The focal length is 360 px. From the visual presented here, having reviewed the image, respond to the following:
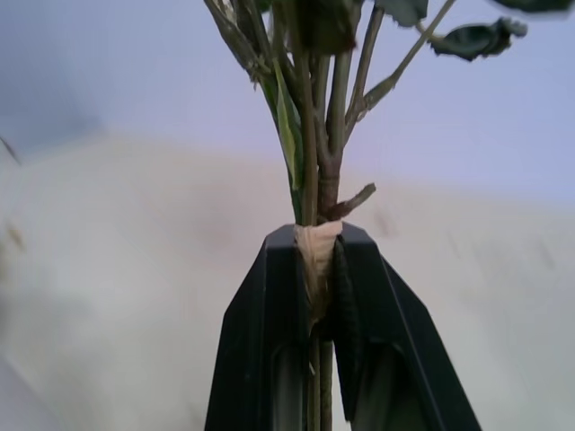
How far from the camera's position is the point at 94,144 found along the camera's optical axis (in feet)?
3.026

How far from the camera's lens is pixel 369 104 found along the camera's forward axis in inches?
4.34

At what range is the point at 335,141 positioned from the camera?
0.087 metres

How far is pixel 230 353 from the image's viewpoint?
6.2cm

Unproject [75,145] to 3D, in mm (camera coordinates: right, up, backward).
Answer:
(-543, 181, -923)

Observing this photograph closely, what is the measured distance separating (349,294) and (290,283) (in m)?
0.011

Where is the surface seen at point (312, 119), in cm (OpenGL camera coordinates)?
(0.7, 2.1, -8.0)

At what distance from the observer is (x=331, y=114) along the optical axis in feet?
0.280

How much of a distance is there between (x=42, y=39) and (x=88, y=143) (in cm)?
26.9

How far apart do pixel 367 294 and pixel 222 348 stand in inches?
1.11

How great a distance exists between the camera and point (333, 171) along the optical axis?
88 mm

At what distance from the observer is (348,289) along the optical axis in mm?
68

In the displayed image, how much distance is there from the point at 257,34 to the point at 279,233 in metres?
0.046

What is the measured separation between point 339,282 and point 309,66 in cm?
4.7

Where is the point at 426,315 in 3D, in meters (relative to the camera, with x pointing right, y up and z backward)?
(0.027, -0.019, -0.066)

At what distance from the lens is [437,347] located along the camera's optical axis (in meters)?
0.062

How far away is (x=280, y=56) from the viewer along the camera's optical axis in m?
0.078
